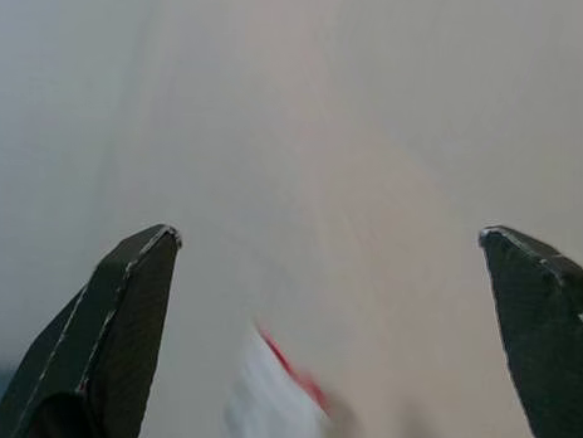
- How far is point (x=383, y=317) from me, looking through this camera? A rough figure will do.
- The depth is 19 centimeters.
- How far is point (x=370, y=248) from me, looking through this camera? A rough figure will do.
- The depth is 21 centimeters.
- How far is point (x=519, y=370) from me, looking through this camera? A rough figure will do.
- The depth is 9 centimeters.
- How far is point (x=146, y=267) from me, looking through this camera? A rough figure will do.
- The depth is 9 centimeters.
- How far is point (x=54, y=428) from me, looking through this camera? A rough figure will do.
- The depth is 7 centimeters.
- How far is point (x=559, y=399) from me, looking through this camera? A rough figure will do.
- The depth is 8 centimeters.
